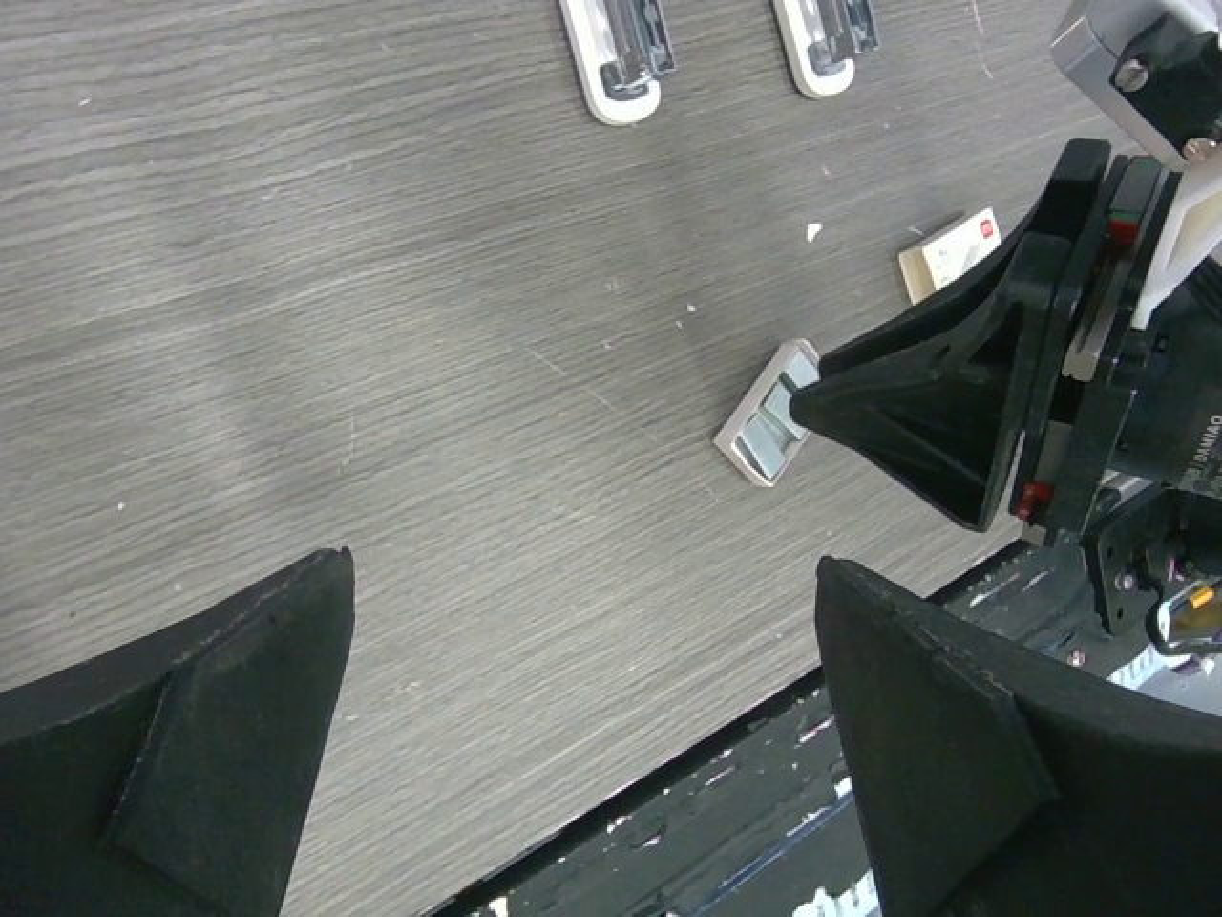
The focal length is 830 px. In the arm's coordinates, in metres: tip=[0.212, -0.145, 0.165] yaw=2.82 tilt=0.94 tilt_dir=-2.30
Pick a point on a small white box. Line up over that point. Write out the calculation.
Small white box: at (957, 247)
Going straight down, the gripper lands at: (379, 500)
Gap right in the image ≈ 0.266 m
Gap up in the image ≈ 0.111 m
Image right, in the arm's axes = (cos(yaw), sin(yaw)) = (cos(2.82), sin(2.82)) = (-0.949, 0.316)
Image up, in the arm's axes = (-sin(yaw), cos(yaw)) = (-0.316, -0.949)
Move = gap right · image right + gap up · image up = 0.266 · (-0.949, 0.316) + 0.111 · (-0.316, -0.949) = (-0.288, -0.021) m
New position = tip + move = (0.212, -0.145) + (-0.288, -0.021) = (-0.076, -0.166) m
Distance to move = √((-0.288)² + (-0.021)²) = 0.289 m
Already lined up (within 0.02 m)? 0.289 ≥ 0.02, so no
